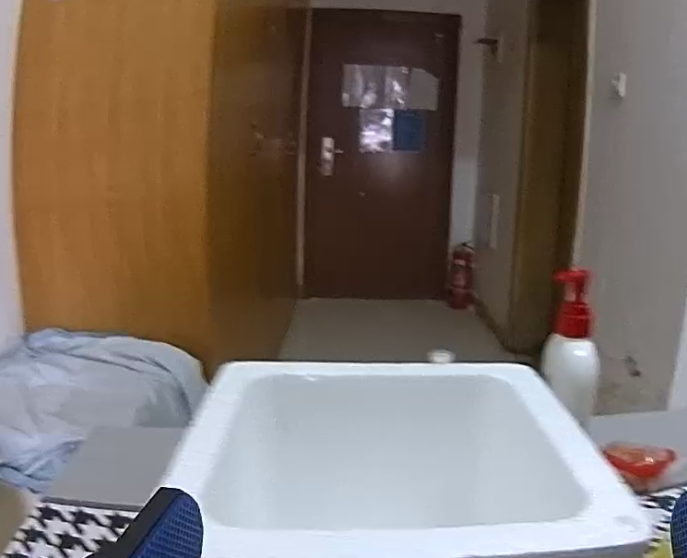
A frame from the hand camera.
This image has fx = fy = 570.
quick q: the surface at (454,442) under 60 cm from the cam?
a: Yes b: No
a

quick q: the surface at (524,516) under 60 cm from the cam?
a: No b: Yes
b

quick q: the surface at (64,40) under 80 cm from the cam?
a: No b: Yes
a

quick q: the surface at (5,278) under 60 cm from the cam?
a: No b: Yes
a

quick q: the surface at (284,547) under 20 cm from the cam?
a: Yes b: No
a

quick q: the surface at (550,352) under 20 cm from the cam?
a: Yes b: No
b

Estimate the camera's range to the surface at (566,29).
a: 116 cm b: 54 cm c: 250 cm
c

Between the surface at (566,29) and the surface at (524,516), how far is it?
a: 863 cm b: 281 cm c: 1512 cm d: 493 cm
b

